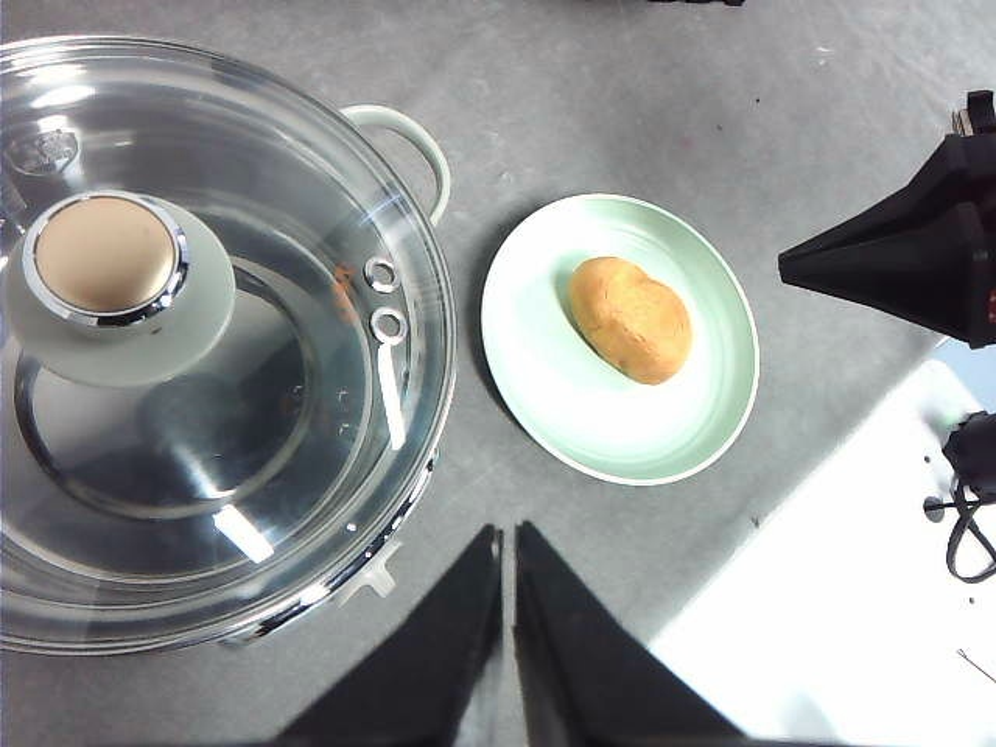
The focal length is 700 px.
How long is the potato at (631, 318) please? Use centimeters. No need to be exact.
It's about 9 centimeters long.
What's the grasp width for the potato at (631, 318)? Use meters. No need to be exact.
That'd be about 0.06 meters.
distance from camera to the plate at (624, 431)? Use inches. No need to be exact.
Roughly 19 inches.
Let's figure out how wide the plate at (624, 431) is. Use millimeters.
Somewhere near 205 millimeters.
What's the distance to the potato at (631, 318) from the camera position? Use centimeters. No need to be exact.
Maybe 45 centimeters.
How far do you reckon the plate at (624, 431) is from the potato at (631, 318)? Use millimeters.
The distance is about 78 millimeters.
